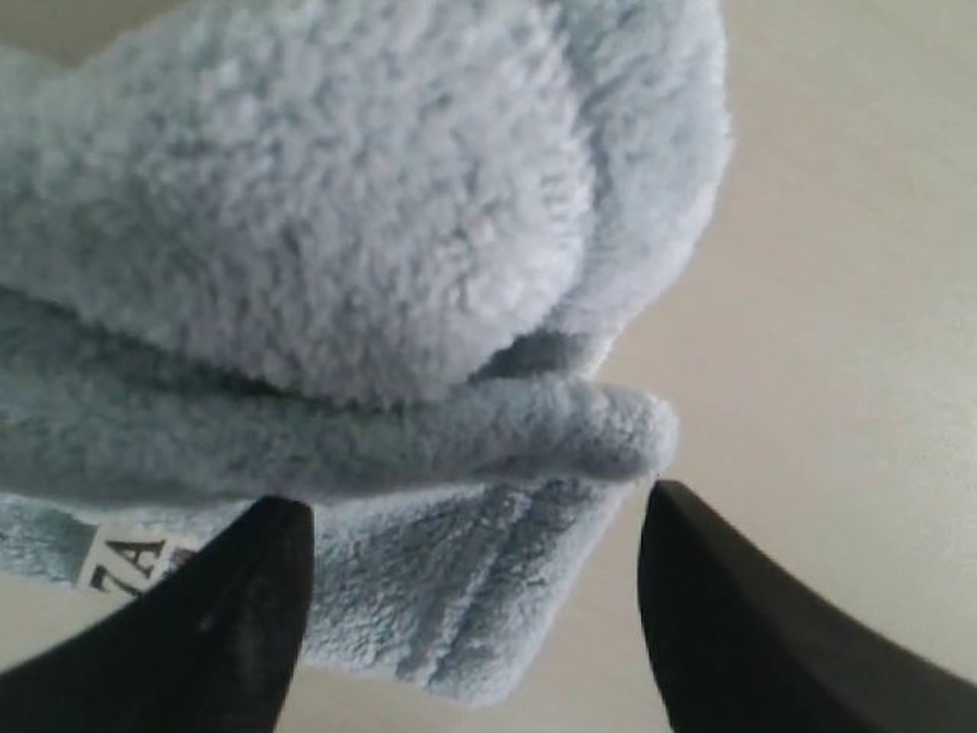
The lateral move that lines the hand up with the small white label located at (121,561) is 6.9 cm to the left.
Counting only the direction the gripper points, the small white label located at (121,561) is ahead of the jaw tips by 2.0 cm.
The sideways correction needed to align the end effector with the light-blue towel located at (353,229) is 1.4 cm to the left.
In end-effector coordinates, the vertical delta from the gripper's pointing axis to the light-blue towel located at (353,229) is 5.5 cm up.
